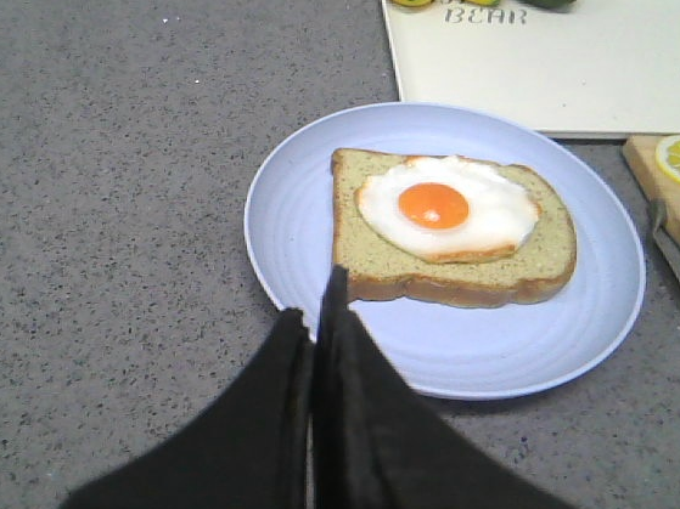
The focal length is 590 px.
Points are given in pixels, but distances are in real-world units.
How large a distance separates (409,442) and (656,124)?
47.3cm

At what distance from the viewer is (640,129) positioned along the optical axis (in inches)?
18.14

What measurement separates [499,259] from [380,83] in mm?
216

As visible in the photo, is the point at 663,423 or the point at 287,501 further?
the point at 663,423

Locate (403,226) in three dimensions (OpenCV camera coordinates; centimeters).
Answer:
(3.6, -1.6, 33.9)

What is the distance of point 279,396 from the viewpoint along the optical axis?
85mm

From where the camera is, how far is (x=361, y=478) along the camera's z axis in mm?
72

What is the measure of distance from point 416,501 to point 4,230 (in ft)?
1.211

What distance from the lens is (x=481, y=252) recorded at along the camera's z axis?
13.14 inches

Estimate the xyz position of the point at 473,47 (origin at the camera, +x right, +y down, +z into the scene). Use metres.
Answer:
(0.120, -0.185, 0.529)

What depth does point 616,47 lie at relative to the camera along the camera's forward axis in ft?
1.772

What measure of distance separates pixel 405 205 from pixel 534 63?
25.4 centimetres

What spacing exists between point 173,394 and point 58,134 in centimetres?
23.0

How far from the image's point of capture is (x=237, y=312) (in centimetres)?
33.4

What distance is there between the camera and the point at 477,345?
0.328m

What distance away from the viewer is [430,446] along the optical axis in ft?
0.241

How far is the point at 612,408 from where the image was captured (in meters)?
0.312

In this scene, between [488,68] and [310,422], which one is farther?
[488,68]

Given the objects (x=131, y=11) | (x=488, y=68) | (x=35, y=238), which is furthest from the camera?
(x=131, y=11)

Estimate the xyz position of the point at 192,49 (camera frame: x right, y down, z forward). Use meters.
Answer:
(-0.127, -0.178, 0.505)

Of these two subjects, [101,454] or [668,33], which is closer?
[101,454]

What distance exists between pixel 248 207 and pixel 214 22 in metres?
0.276

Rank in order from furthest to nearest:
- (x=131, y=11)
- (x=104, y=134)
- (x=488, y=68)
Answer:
(x=131, y=11)
(x=488, y=68)
(x=104, y=134)
